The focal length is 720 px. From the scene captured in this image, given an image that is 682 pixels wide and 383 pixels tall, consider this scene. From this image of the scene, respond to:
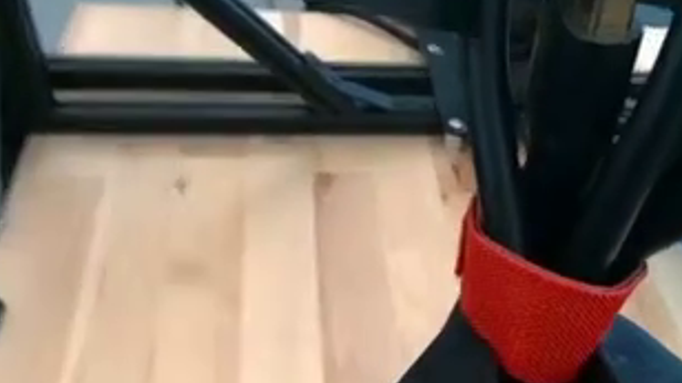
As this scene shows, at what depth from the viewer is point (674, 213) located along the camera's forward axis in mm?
78

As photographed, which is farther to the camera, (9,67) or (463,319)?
(9,67)

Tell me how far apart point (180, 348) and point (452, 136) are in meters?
0.255

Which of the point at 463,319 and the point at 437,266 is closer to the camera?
the point at 463,319

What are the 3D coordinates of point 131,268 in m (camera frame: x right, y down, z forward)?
(-0.123, 0.047, 0.462)

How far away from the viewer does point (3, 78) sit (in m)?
0.513

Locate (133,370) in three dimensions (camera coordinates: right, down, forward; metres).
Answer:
(-0.108, 0.097, 0.411)

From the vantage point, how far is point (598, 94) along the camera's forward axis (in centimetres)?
8.0

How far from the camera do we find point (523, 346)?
3.25 inches

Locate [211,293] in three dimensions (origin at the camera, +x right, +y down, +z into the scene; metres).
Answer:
(-0.074, 0.061, 0.450)

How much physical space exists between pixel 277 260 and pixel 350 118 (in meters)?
0.144

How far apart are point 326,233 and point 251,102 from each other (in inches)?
5.29

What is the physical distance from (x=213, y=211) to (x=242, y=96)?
115mm

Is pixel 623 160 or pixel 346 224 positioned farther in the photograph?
pixel 346 224

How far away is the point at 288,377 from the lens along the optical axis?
0.409m

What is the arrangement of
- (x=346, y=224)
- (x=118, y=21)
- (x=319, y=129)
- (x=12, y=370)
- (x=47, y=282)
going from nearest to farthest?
(x=12, y=370), (x=47, y=282), (x=346, y=224), (x=319, y=129), (x=118, y=21)

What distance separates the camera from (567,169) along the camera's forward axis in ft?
0.275

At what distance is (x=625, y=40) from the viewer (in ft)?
0.253

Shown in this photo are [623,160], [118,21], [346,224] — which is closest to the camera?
[623,160]

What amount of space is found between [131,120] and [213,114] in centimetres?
5.6

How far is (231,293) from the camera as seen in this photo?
1.477ft

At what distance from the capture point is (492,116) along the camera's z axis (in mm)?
84
